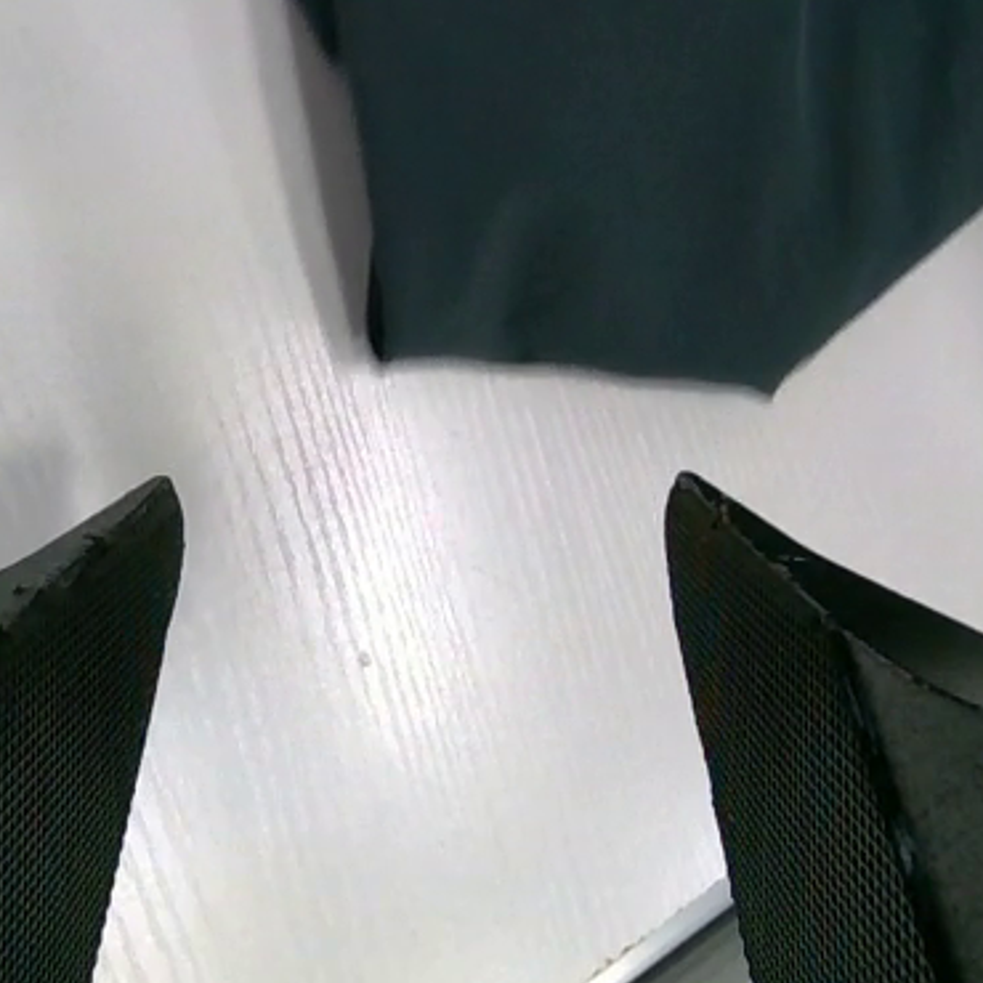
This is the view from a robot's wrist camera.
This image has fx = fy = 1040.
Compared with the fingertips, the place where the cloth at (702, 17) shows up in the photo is higher.
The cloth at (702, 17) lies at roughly 270 mm from the camera.
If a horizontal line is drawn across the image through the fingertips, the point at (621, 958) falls below it.
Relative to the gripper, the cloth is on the right.
